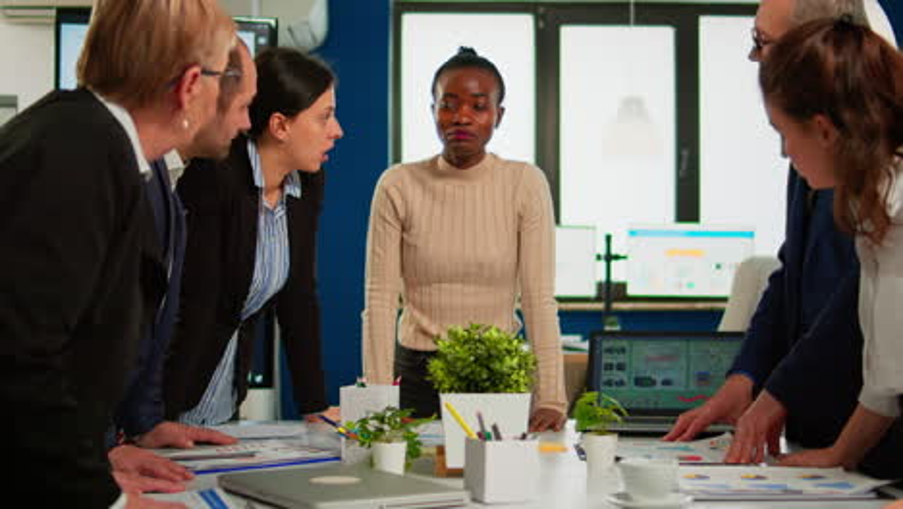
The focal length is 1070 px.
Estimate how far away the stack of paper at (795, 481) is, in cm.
142.9
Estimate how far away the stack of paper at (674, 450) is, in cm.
173.9
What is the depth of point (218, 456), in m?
1.651
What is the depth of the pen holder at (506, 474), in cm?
133.9
